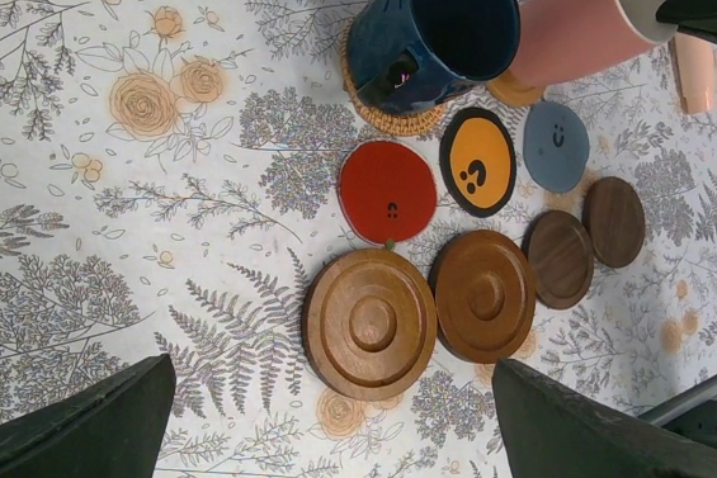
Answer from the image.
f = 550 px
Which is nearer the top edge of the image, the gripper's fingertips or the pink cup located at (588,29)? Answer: The pink cup located at (588,29)
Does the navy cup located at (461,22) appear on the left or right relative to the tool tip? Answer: Right
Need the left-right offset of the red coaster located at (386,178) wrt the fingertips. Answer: Right by 3.7 cm
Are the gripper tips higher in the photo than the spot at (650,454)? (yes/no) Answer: Yes
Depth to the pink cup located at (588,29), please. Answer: 37.3 cm
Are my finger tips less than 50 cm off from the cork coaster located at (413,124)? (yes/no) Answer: Yes
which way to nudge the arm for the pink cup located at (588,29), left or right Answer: Right
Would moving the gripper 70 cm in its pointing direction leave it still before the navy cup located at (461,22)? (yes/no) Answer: No
